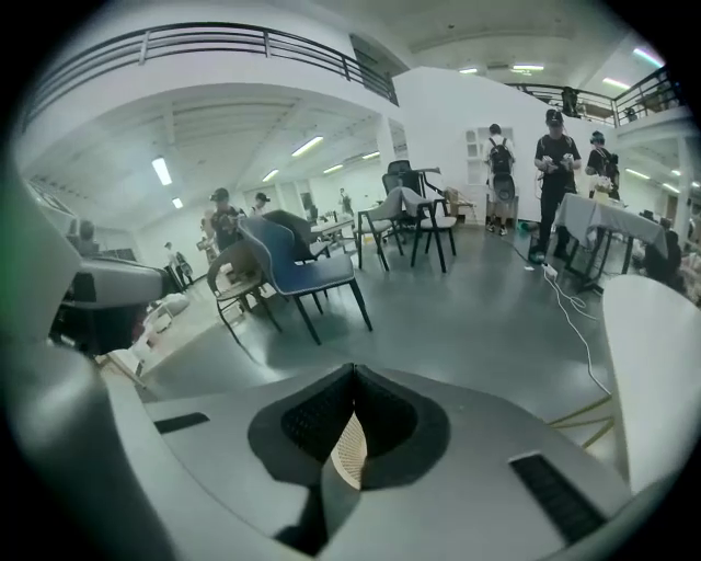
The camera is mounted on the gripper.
**the spot at pixel column 366, row 213 or the spot at pixel column 310, row 279 nearer to camera**
The spot at pixel column 310, row 279.

**Looking at this photo, is the spot at pixel column 254, row 310 or the spot at pixel column 508, row 289 farther from where the picture was taken?**
The spot at pixel column 254, row 310.

**Which is closer to the camera if you compare the spot at pixel column 282, row 256 and the spot at pixel column 416, row 253?**
The spot at pixel column 282, row 256.

**Report the point-to-point distance between the spot at pixel column 366, row 213 and the spot at pixel column 500, row 204.**
2.64 meters.

**The spot at pixel column 500, row 204: more than 4 meters from the lens or not? (Y/N)**
N.

**What distance separates the spot at pixel column 254, row 310 from the spot at pixel column 508, row 289?**
2.40 meters.

**Work out how far the spot at pixel column 416, row 253 is from the spot at pixel column 310, row 279.**
1.58 meters.

